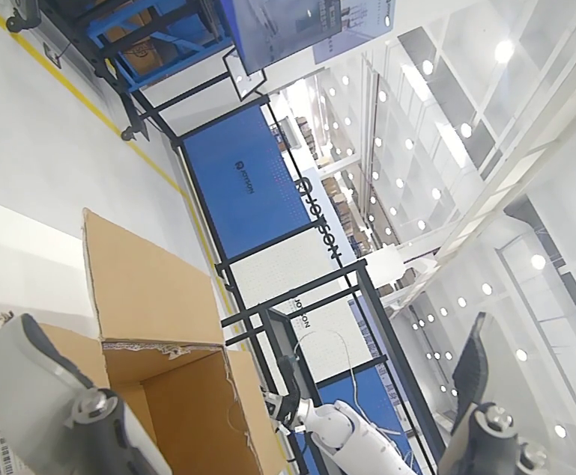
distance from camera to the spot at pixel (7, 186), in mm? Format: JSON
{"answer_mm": 1417}
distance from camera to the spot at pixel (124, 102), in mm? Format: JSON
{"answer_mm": 2974}
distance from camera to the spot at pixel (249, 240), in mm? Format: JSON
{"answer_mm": 3607}
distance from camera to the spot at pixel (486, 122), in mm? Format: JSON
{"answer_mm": 4686}
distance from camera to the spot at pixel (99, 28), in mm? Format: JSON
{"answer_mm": 2736}
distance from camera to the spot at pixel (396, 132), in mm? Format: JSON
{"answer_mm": 5662}
